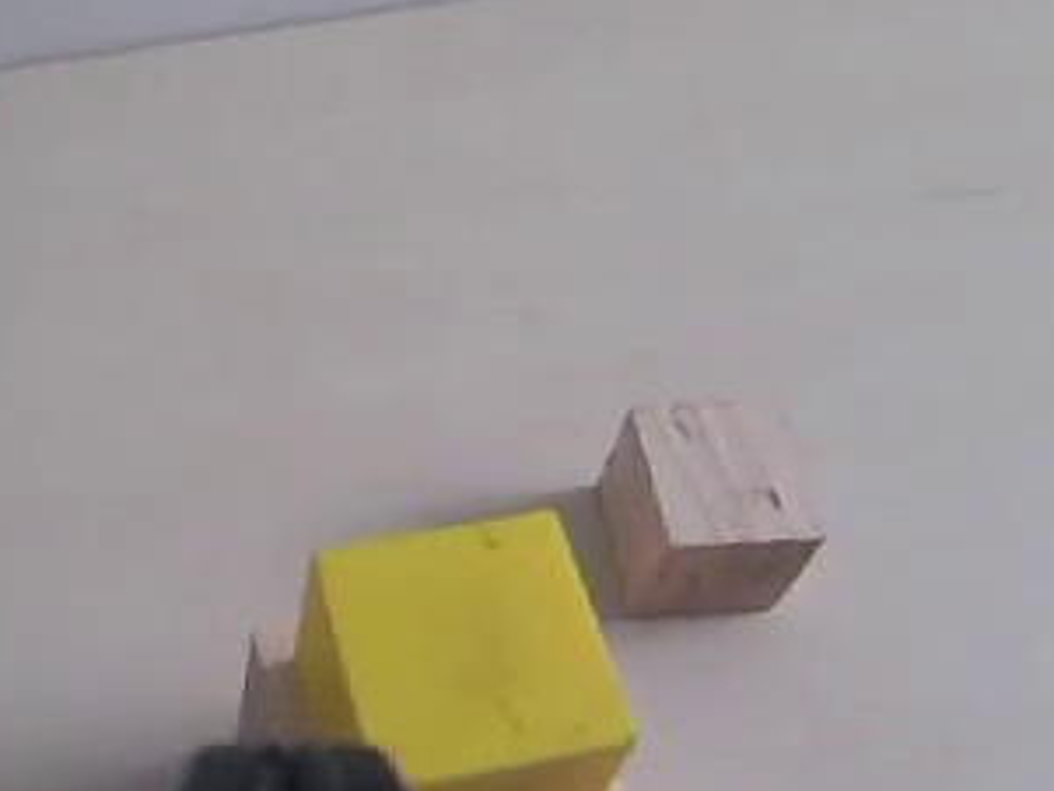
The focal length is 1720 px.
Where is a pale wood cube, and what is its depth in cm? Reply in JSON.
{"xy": [709, 519], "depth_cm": 51.8}
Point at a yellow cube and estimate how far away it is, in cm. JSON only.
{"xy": [453, 652], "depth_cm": 38.5}
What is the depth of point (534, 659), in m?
0.39
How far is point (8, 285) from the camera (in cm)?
60.5
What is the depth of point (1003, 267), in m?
0.65
